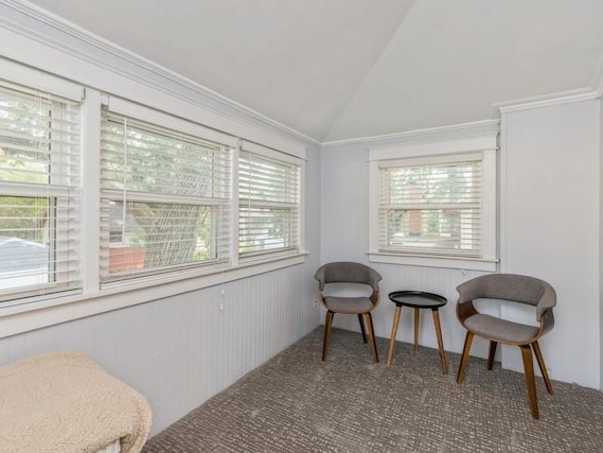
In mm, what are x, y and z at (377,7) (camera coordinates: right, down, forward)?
(470, -1356, 1974)

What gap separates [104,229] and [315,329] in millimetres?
2462

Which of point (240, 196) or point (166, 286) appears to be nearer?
point (166, 286)

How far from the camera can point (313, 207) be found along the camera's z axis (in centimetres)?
343

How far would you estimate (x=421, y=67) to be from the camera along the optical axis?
244cm

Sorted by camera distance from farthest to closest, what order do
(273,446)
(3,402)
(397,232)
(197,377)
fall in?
(397,232) > (197,377) > (273,446) > (3,402)

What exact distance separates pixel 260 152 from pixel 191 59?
93 cm

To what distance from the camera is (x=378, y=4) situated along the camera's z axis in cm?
195

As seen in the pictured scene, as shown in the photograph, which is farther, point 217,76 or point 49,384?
point 217,76

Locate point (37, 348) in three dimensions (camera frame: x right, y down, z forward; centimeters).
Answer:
(-112, 51, 129)

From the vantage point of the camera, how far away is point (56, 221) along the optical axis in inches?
54.8

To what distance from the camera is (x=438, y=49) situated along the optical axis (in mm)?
2274

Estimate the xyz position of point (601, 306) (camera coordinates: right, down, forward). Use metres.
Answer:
(2.12, 0.56, 2.30)

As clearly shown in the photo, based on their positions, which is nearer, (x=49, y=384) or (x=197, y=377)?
(x=49, y=384)

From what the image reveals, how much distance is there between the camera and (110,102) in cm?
152

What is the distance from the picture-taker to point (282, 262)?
2.87 meters

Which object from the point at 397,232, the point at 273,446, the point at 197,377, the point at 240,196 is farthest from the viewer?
the point at 397,232

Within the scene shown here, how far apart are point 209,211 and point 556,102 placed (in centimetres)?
271

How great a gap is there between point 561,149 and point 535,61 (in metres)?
0.69

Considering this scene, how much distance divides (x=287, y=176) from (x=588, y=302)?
101 inches

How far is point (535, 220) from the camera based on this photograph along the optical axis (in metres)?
2.51

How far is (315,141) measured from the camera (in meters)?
3.38

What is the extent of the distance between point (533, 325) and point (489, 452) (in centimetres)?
121
